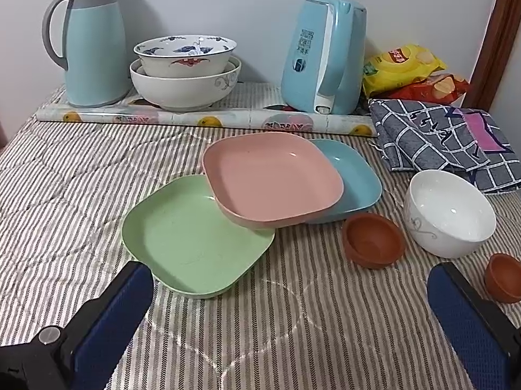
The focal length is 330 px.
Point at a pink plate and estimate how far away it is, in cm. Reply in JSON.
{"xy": [271, 177], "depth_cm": 38.3}
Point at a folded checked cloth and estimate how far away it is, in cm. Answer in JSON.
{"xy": [445, 136], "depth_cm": 51.0}
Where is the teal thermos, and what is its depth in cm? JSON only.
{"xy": [93, 39], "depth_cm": 44.6}
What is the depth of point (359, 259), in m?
0.321
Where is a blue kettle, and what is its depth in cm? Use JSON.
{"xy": [326, 56], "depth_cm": 49.8}
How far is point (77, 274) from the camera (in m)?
0.274
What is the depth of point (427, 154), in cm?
43.0
